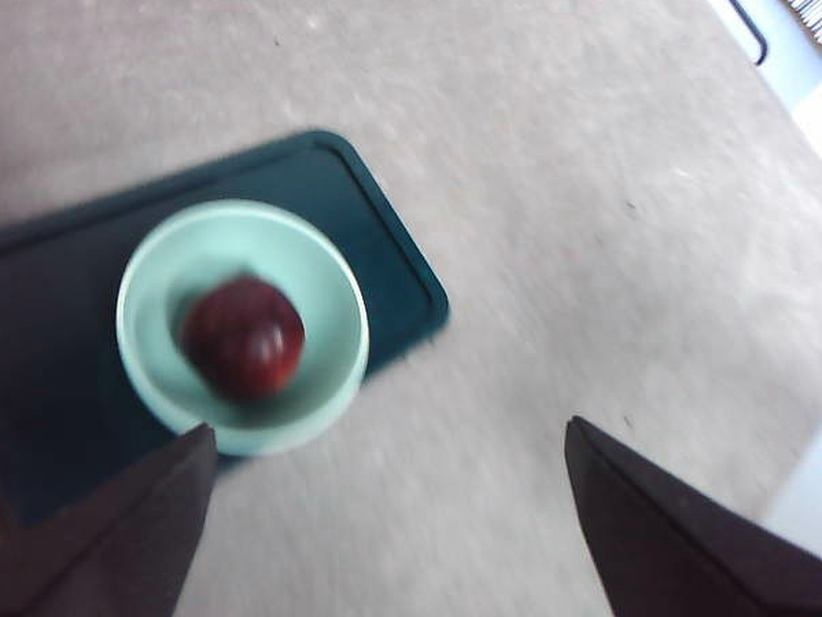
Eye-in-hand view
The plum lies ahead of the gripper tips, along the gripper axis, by 16.8 cm.
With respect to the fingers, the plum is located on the left.
